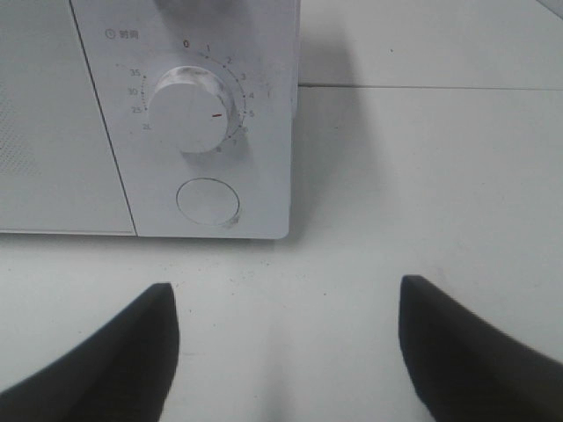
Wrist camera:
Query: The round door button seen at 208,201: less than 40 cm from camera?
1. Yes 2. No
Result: 1
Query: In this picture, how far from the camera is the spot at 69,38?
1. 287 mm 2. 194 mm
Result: 2
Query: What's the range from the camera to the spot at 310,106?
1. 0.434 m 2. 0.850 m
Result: 1
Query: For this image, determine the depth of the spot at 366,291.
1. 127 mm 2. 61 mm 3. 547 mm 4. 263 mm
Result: 4
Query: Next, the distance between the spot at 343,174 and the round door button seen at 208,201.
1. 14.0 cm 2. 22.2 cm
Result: 1
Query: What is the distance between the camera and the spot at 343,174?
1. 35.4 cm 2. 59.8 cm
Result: 1
